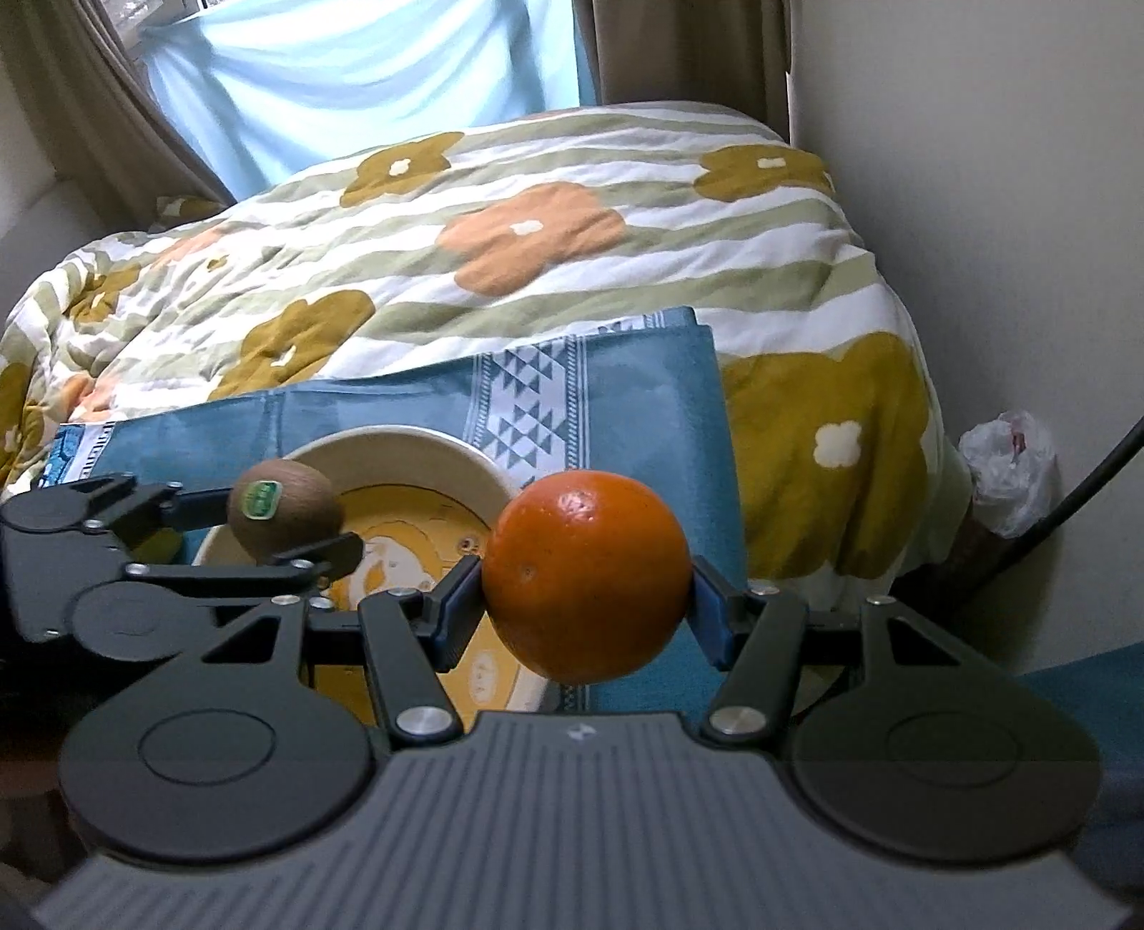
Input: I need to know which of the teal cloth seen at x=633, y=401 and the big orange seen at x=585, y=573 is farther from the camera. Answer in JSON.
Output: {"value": "teal cloth"}
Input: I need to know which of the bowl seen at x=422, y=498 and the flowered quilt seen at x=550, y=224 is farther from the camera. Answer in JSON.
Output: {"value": "flowered quilt"}
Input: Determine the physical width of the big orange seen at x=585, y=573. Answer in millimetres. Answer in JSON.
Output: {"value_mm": 50}
